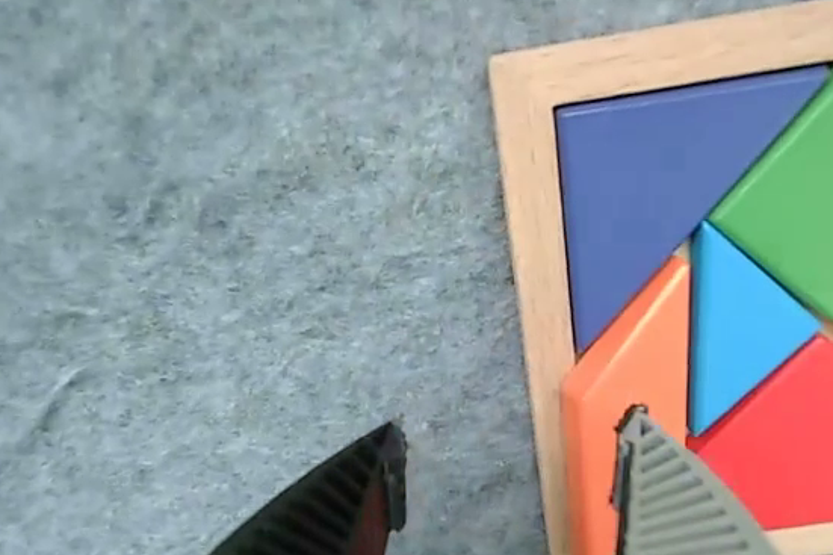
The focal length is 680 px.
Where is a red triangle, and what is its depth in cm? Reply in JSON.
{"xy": [824, 445], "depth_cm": 14.7}
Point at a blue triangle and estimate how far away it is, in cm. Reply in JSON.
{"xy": [649, 159], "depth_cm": 12.4}
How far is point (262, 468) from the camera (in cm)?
16.3
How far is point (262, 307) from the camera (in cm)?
14.6
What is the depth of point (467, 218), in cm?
13.7
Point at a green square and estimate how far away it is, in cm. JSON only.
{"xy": [827, 210], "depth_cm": 12.7}
